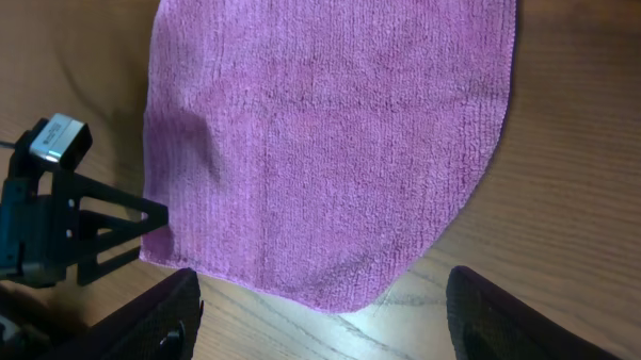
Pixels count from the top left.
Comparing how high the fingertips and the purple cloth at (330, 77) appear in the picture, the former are lower.
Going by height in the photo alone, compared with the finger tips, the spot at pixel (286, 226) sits higher.
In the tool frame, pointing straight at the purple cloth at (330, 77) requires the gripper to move up.
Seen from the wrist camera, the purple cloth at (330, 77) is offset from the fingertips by 0.3 in to the right.
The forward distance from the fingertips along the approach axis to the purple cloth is 7.6 in.
